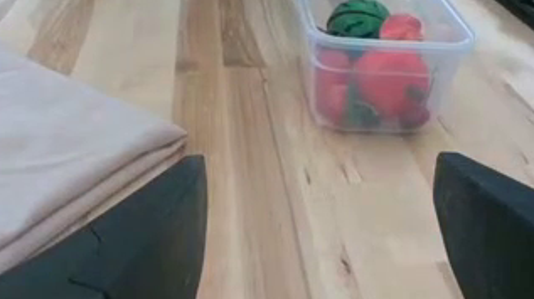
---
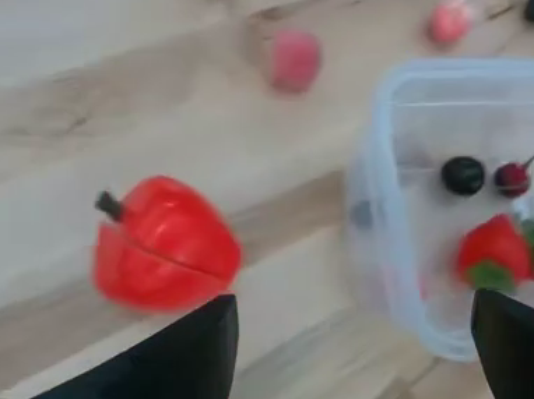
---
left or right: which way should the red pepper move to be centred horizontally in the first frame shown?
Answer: Left.
